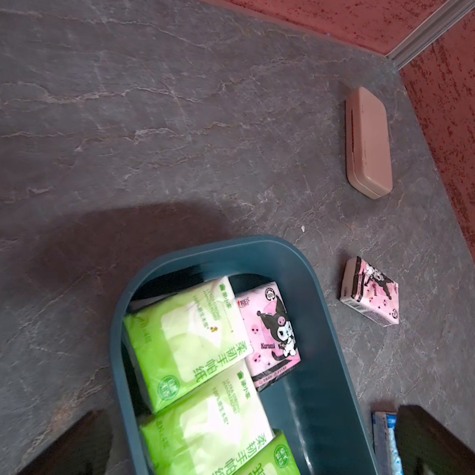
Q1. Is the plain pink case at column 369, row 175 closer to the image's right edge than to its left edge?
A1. yes

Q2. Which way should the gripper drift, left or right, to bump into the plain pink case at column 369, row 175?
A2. right

